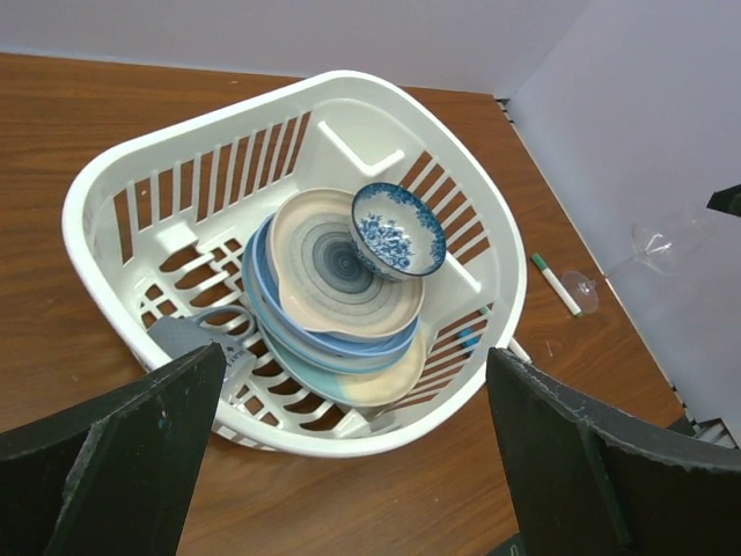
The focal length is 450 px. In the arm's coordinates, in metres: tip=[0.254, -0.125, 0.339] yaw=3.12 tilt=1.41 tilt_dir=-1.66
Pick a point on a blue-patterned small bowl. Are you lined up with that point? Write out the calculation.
Blue-patterned small bowl: at (397, 234)
Spot straight below the gripper: (220, 486)
Offset right in the picture ≈ 0.147 m
Offset up in the picture ≈ 0.272 m
Picture right, in the arm's axes = (cos(yaw), sin(yaw)) = (cos(3.12), sin(3.12)) = (-1.000, 0.022)
Picture up, in the arm's axes = (-sin(yaw), cos(yaw)) = (-0.022, -1.000)
Move = offset right × picture right + offset up × picture up = 0.147 × (-1.000, 0.022) + 0.272 × (-0.022, -1.000) = (-0.153, -0.269) m
Goal = tip + move = (0.254, -0.125) + (-0.153, -0.269) = (0.101, -0.394) m
Distance to move = √((-0.153)² + (-0.269)²) = 0.309 m
Lined up (within 0.02 m)? 0.309 ≥ 0.02, so no
